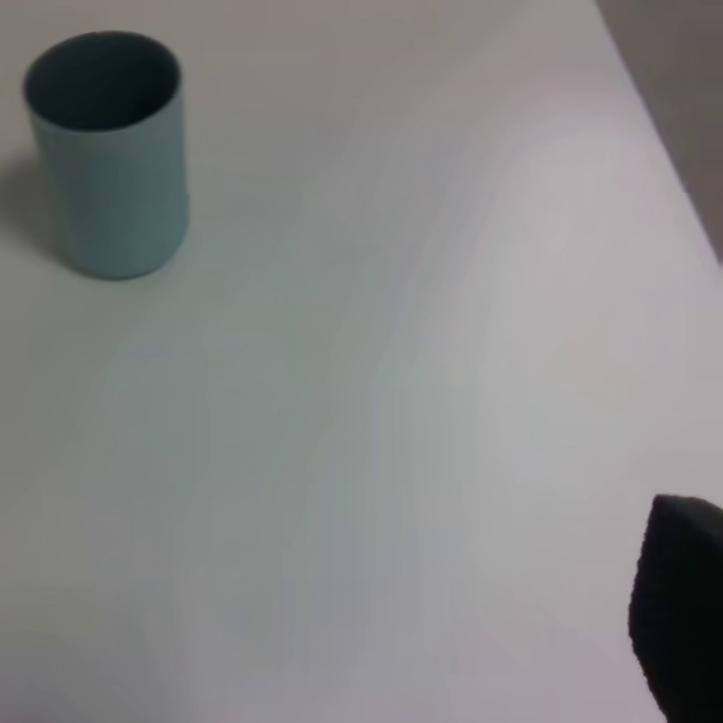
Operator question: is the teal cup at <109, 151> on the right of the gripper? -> No
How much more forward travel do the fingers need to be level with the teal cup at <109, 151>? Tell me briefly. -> Looks like 28.8 cm.
